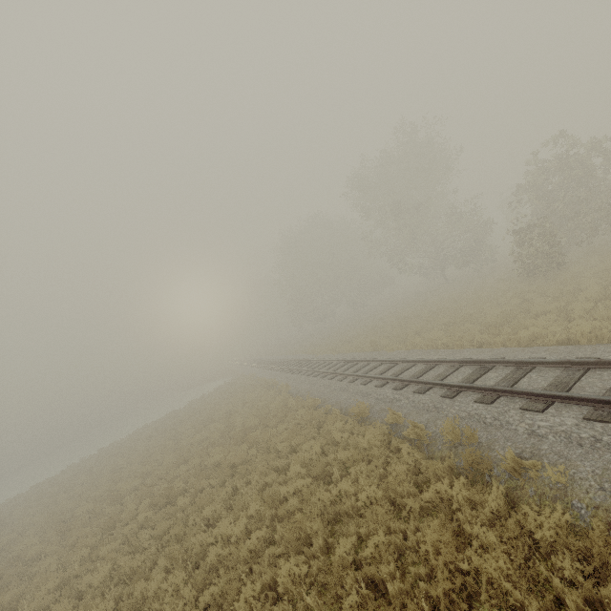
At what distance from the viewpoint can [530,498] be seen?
524cm

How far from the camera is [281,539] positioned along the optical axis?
708 centimetres

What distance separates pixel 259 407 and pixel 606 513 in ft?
53.0

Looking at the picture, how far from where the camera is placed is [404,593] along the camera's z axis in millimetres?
4797

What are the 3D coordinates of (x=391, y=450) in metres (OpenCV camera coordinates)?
(2.47, 4.13, 8.72)

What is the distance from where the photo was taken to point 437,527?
5.12 meters

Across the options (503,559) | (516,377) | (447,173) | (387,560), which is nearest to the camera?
(503,559)

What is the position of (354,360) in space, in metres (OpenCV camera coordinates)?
(2.88, 3.21, 17.89)

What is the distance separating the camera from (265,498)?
27.6ft

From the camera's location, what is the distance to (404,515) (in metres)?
6.04

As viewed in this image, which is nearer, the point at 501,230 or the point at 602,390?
the point at 602,390

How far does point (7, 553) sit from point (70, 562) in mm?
6978

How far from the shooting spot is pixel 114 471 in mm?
20500

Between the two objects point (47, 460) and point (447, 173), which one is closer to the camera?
point (447, 173)

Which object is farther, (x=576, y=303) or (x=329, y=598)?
(x=576, y=303)

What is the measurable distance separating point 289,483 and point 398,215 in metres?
24.9

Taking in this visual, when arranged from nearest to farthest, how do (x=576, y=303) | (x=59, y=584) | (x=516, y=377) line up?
(x=516, y=377)
(x=59, y=584)
(x=576, y=303)

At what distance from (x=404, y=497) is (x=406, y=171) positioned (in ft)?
102

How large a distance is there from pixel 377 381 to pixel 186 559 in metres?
8.74

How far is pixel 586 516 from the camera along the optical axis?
4512mm
